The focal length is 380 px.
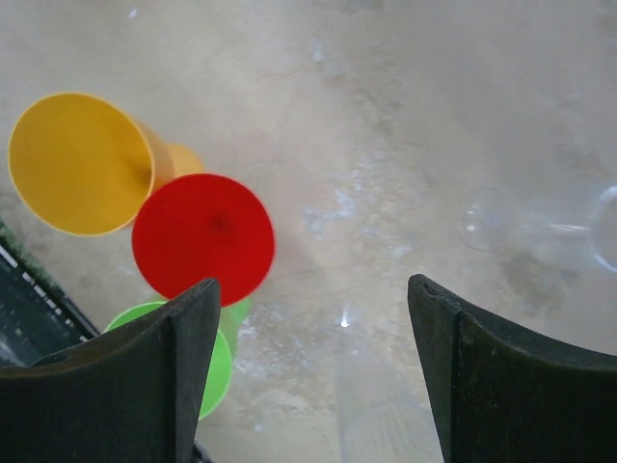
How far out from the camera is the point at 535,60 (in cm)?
40.6

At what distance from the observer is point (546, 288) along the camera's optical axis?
1.411ft

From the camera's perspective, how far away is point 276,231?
1.309 ft

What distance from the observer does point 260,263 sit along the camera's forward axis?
9.37 inches

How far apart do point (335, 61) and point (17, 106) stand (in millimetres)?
319

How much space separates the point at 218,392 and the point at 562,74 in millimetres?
465

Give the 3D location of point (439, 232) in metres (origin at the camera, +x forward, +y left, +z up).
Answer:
(0.414, -0.136, 0.004)

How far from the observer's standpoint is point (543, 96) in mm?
410

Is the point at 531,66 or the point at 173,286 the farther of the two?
the point at 531,66

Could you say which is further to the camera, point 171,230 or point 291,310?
point 291,310

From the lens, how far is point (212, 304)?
135 mm

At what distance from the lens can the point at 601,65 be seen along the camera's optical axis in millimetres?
413

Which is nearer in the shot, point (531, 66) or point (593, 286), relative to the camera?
point (531, 66)

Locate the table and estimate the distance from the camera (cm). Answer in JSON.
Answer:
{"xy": [386, 116], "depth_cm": 39.8}

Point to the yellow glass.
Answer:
[72, 164]

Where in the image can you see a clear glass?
(540, 232)

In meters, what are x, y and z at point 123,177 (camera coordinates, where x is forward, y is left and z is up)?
(0.313, 0.159, 0.050)

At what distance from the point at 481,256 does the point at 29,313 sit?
1.578ft

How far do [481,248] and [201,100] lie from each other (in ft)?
1.110

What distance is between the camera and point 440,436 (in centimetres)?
11.1
